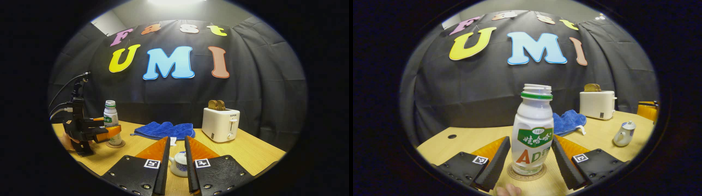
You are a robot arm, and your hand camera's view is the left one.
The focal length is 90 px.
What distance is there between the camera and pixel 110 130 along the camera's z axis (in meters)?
0.184

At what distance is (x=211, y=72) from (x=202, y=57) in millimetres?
155

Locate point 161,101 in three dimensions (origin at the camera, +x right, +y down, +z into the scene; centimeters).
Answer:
(-8.8, 0.8, 56.1)

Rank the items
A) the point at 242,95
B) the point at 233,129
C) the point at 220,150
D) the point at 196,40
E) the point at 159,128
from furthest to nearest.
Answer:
the point at 196,40
the point at 242,95
the point at 159,128
the point at 233,129
the point at 220,150

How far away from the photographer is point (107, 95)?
56.5 cm

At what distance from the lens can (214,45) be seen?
53.7 cm

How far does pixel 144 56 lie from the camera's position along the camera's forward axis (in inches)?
22.88

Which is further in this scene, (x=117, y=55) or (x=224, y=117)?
(x=117, y=55)

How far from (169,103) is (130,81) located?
35.6cm

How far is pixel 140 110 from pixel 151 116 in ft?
0.321

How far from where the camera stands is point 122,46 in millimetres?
597

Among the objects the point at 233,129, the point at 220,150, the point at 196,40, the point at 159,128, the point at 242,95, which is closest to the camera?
the point at 220,150

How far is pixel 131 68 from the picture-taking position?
57.7 cm

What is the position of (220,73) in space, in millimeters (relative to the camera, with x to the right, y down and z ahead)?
(323, -214, 530)

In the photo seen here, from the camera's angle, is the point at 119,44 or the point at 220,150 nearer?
the point at 220,150

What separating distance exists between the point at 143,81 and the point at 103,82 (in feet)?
1.395

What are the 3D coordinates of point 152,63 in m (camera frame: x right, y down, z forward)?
(-0.171, -0.314, 0.571)

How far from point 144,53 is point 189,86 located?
47.3 cm

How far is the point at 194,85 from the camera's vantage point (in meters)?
0.542

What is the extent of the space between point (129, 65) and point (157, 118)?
52.0 centimetres

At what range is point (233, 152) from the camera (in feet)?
0.678

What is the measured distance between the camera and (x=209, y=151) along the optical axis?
3.36 inches
